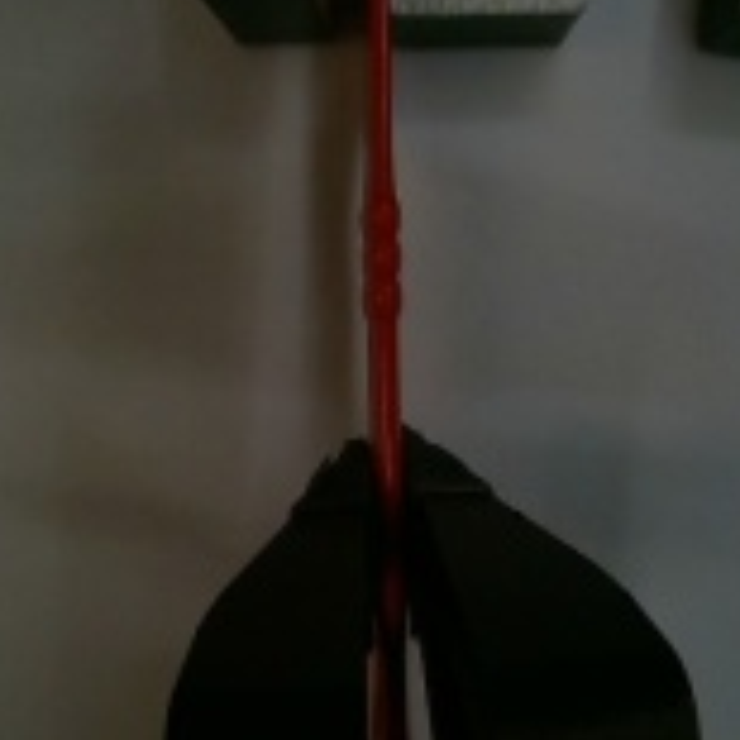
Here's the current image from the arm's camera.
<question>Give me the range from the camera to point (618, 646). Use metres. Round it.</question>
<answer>About 0.08 metres.</answer>
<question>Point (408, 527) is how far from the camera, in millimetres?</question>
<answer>Close to 115 millimetres.</answer>
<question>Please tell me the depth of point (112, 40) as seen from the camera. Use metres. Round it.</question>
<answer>About 0.16 metres from the camera.</answer>
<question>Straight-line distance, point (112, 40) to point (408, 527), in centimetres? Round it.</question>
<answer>Straight line: 10 centimetres.</answer>
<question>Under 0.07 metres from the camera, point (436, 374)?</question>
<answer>No</answer>
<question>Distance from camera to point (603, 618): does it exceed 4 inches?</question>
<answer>No</answer>
